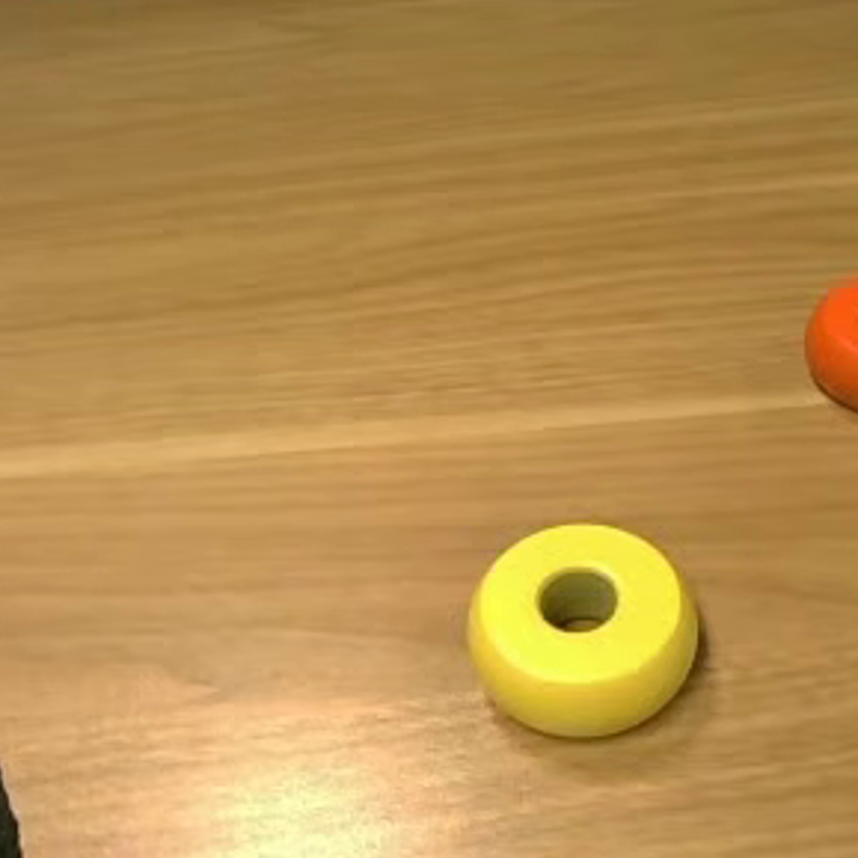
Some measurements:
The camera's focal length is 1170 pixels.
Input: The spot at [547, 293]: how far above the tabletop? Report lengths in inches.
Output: 0.0 in
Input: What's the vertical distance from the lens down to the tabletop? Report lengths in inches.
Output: 8.3 in
